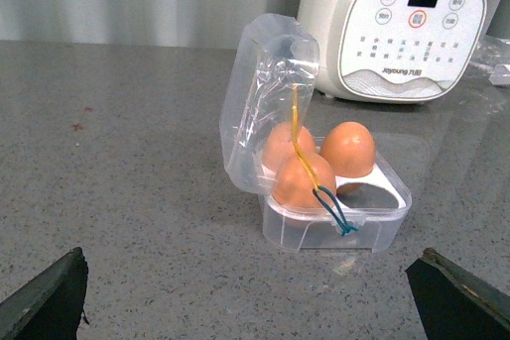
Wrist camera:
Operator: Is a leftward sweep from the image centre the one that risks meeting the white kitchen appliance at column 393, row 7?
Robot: no
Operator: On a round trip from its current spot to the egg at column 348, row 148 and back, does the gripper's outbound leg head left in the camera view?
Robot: no
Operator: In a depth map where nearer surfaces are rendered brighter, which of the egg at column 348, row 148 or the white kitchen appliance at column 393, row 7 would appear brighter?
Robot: the egg
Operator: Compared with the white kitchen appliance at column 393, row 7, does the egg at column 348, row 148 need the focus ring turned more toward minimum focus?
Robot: yes
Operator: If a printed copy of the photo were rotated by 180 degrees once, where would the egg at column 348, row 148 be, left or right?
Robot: left
